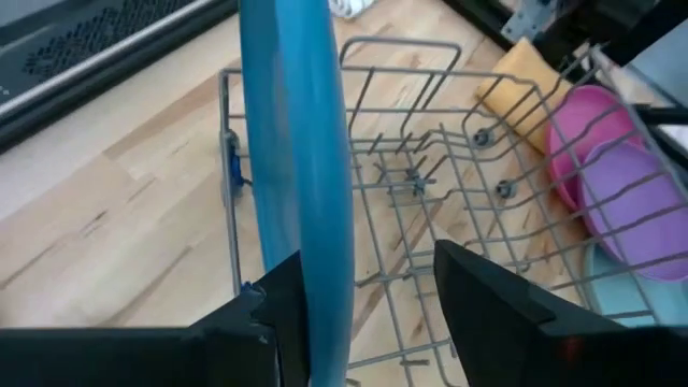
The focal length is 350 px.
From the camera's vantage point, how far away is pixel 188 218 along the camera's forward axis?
338mm

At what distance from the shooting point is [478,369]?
7.9cm

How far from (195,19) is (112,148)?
0.632ft

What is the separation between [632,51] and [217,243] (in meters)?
1.158

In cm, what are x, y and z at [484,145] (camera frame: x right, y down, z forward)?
(19.3, -7.3, 48.9)

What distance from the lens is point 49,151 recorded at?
327 mm

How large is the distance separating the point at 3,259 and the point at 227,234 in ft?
0.571

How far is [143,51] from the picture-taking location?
0.385 m

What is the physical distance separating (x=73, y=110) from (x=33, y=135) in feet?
0.138

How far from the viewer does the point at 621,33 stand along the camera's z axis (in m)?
0.485

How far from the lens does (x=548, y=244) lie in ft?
1.505

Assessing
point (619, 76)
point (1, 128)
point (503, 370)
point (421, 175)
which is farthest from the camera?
point (619, 76)

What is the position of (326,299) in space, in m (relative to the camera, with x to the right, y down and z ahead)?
(-0.005, 0.022, 0.077)

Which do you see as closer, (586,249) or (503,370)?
(503,370)

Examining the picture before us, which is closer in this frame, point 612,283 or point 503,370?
point 503,370

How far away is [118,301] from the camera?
29.3 cm

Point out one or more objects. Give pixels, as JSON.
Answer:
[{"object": "orange sponge", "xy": [515, 91]}]

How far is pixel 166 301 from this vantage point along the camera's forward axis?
0.304 metres
